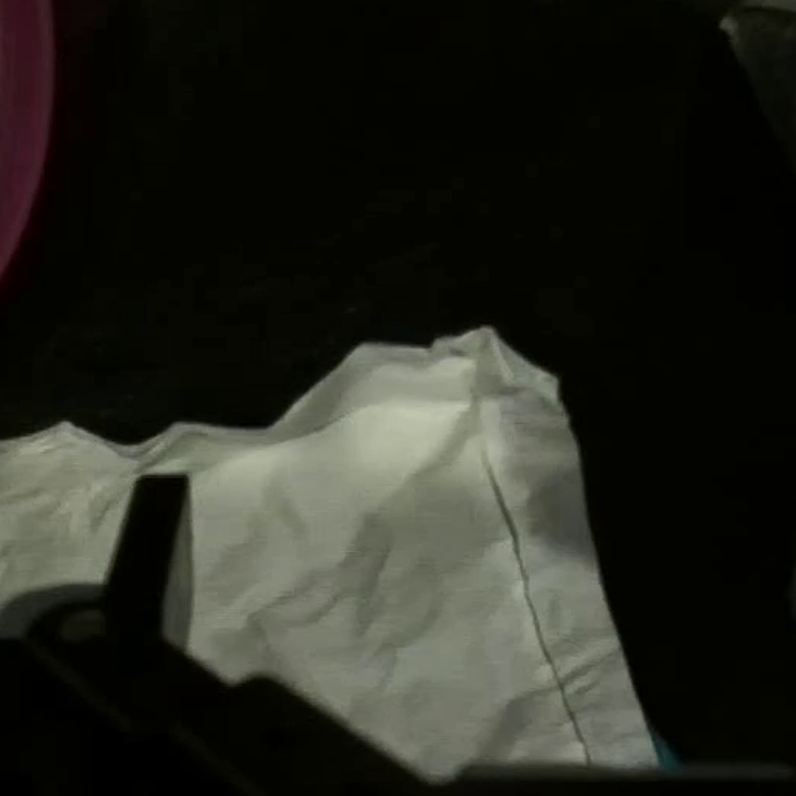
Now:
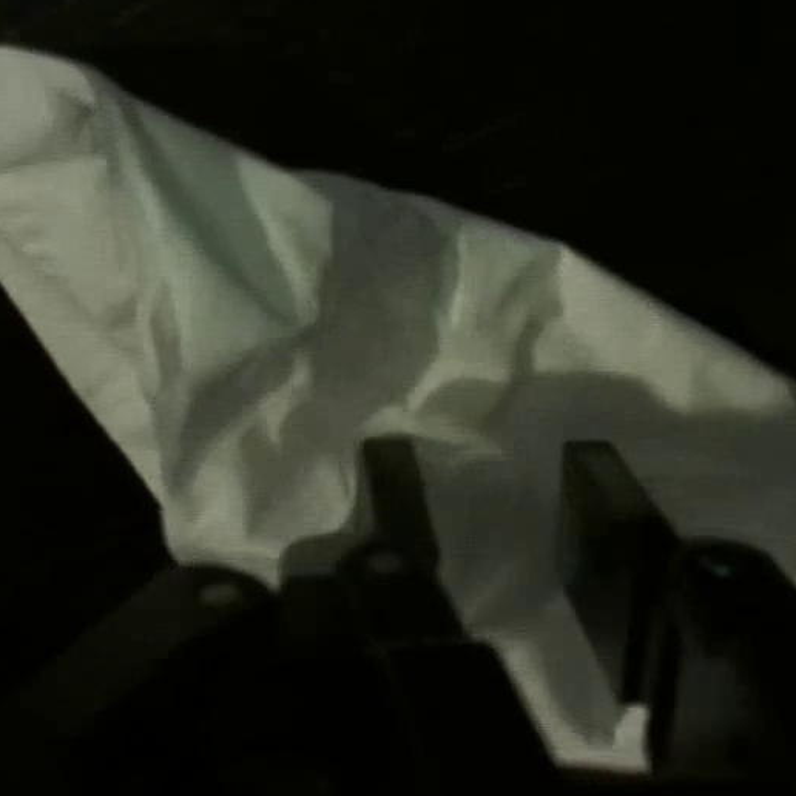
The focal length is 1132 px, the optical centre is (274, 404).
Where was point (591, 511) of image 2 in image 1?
on the gripper
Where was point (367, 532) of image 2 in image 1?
on the gripper
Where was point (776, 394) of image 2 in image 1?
hidden
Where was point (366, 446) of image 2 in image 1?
moved
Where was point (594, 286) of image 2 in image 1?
hidden
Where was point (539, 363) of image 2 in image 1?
hidden
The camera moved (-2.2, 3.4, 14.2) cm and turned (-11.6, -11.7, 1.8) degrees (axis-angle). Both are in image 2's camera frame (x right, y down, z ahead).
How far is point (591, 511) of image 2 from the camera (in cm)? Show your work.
In image 1: it moves with the camera, so can't triangulate
Estimated depth ≈ 15.7 cm
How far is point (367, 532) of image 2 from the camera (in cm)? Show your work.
In image 1: it moves with the camera, so can't triangulate
Estimated depth ≈ 14.1 cm
